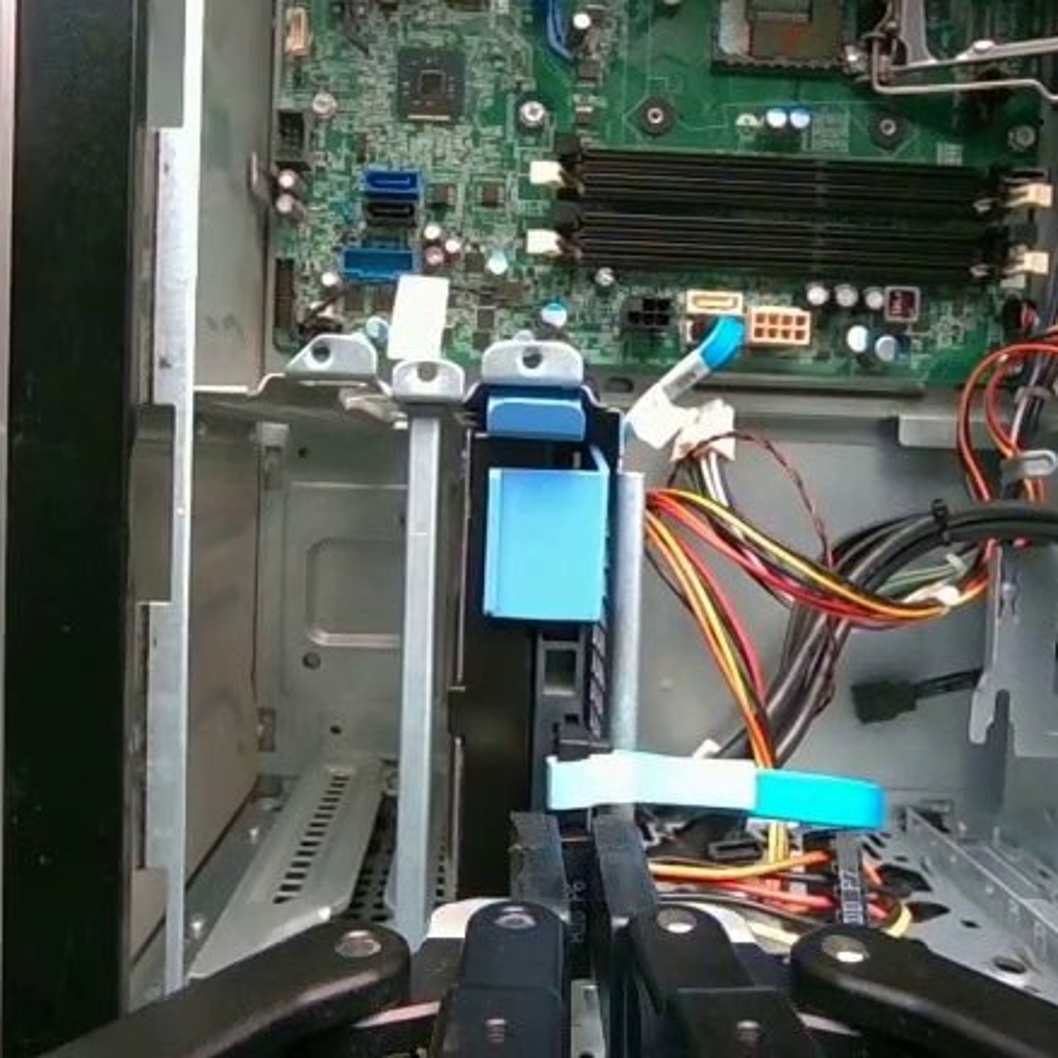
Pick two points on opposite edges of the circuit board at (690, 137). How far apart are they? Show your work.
Actual size ≈ 23.8 cm
Edges: (281, 124), (1035, 148)
Size in pixels = √((1035 − 281)² + (148 − 124)²) = 754 px
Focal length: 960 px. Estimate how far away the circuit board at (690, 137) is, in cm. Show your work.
Distance from the camera = focal length × actual size ÷ size in pixels = 960 × 23.8 ÷ 754 = 30.3 cm
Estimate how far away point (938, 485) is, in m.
0.319
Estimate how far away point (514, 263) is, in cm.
29.9
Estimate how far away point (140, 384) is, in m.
0.149
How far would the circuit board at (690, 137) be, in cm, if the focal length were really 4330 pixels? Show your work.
Distance from the camera = focal length × actual size ÷ size in pixels = 4330 × 23.8 ÷ 754 = 136.7 cm
